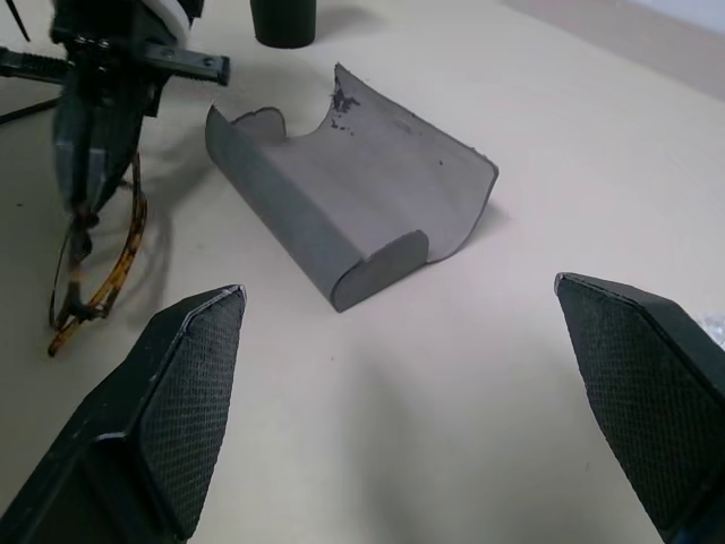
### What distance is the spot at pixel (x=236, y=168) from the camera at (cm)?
25.9 centimetres

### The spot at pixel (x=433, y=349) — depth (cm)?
20.2 centimetres

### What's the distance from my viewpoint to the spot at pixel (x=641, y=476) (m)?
0.072 metres

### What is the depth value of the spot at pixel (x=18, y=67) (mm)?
217 millimetres

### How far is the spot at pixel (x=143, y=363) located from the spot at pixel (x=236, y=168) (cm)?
21.1 centimetres

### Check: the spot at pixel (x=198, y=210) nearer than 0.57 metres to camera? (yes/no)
Yes

